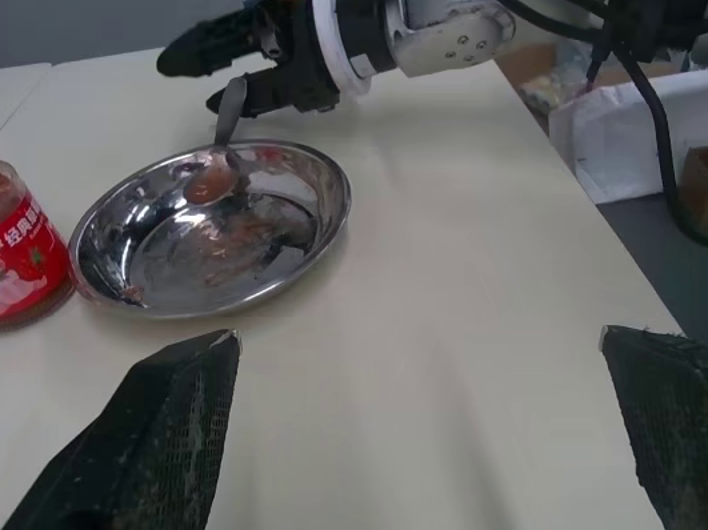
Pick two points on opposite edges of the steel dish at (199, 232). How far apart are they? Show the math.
Physical span ≈ 14.1 cm
Opposite edges: (71, 252), (348, 209)
Apparent span = √((348 − 71)² + (252 − 209)²) = 280 px
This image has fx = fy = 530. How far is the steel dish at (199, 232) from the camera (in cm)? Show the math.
Distance = focal length × physical span / apparent span = 530 × 14.1 / 280 = 26.7 cm
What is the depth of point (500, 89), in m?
0.385
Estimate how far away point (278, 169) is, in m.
0.309
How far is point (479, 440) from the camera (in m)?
0.194
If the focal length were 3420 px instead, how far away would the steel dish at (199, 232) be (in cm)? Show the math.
Distance = focal length × physical span / apparent span = 3420 × 14.1 / 280 = 172.2 cm
